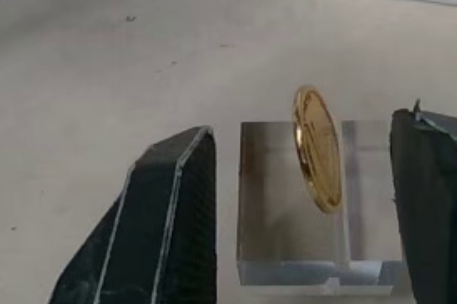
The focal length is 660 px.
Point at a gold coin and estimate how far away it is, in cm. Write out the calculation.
Position in the image: (316, 127)
Opposite edges: (309, 85), (325, 212)
Apparent size = √((325 - 309)² + (212 - 85)²) = 128 px
Physical size ≈ 2.3 cm
Distance from the camera = focal length · physical size / apparent size = 660 · 2.3 / 128 = 11.9 cm
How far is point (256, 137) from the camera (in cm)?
11.9
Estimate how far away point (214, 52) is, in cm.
15.9
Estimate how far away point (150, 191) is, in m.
0.07
